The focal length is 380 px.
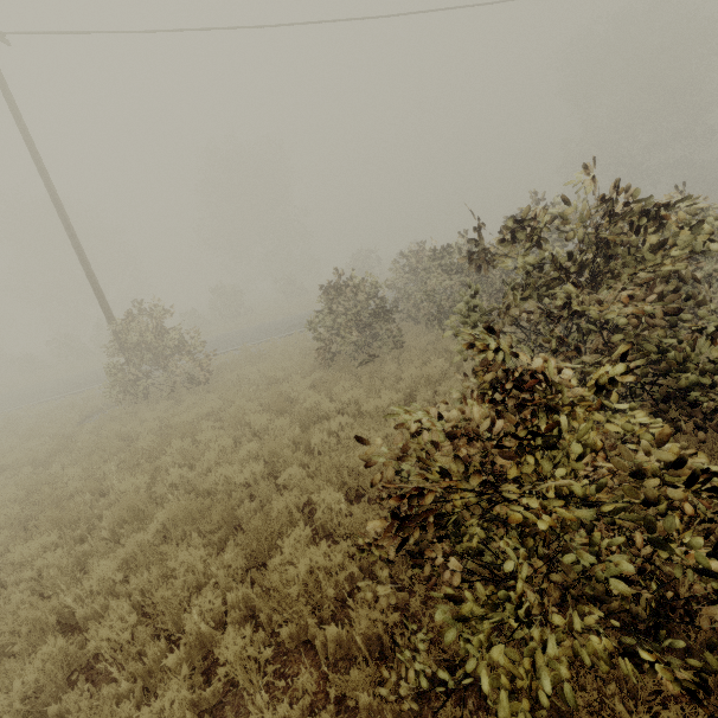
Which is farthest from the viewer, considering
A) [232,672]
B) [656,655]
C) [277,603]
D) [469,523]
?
[277,603]

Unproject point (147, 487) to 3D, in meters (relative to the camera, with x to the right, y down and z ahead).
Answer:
(-4.32, 2.63, 7.72)

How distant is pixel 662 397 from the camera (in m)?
4.50

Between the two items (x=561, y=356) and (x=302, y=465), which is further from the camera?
(x=302, y=465)

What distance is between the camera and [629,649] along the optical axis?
2632 millimetres

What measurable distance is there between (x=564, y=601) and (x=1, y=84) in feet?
56.5

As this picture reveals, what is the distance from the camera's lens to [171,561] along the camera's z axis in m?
5.12

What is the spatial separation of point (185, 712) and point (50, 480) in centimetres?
762

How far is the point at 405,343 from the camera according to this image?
12.1 meters

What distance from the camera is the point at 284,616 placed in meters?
4.22

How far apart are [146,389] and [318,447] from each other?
9617 millimetres

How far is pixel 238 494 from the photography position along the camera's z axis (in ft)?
21.4

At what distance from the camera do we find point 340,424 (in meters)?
8.66

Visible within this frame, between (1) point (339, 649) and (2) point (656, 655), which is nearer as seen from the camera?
(2) point (656, 655)

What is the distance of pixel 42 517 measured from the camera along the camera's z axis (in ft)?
22.9

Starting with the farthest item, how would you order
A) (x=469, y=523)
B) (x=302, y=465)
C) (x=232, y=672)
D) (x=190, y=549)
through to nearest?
(x=302, y=465) > (x=190, y=549) > (x=232, y=672) > (x=469, y=523)

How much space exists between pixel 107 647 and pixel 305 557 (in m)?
2.26

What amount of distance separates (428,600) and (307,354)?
11537 mm

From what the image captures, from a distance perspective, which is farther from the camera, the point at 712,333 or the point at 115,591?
the point at 115,591

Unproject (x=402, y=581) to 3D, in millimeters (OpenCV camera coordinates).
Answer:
(491, 2518, 4243)
